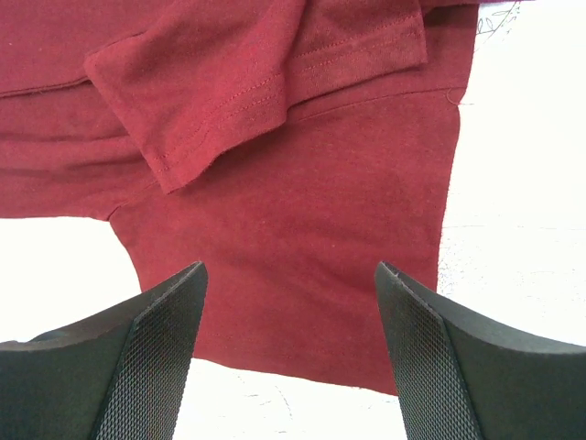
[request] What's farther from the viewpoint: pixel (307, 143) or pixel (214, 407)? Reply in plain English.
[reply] Comparing pixel (307, 143) with pixel (214, 407), the object at greater depth is pixel (214, 407).
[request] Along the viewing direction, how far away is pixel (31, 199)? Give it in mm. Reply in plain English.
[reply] The depth of pixel (31, 199) is 261 mm.
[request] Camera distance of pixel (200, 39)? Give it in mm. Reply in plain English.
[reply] The camera's distance to pixel (200, 39) comes out to 181 mm.
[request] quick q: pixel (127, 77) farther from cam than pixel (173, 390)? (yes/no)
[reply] yes
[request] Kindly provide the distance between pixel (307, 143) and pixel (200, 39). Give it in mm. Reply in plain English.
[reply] The distance separating pixel (307, 143) and pixel (200, 39) is roughly 76 mm.
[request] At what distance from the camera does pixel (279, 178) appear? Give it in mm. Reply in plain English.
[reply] The camera is separated from pixel (279, 178) by 213 mm.
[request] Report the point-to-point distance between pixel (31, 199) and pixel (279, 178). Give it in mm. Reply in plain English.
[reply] Measured in 3D, the distance from pixel (31, 199) to pixel (279, 178) is 190 mm.
